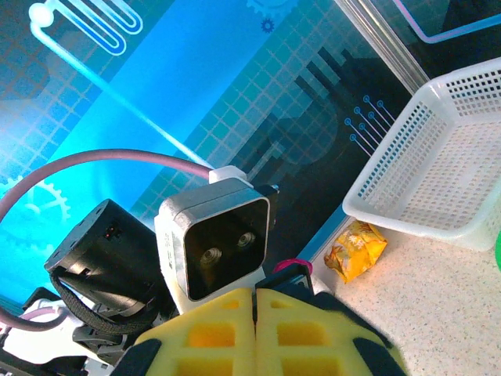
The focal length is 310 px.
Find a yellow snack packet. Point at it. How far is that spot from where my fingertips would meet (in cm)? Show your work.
Where the fingertips would meet: pixel (256, 305), depth ≈ 9.3 cm
Yellow snack packet: pixel (357, 248), depth ≈ 58.3 cm
Forward = object depth − fingertip depth = 58.3 − 9.3 = 49.0 cm
Right of the fingertips ≈ 20.0 cm
Down from the fingertips ≈ 7.5 cm
Straight-line distance = √(forward² + right² + down²) = √(49.0² + 20.0² + 7.5²) = 53.5 cm
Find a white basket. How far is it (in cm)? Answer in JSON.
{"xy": [428, 183], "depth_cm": 59.9}
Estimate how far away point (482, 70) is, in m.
0.54
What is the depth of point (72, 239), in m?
0.19
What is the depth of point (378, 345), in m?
0.06
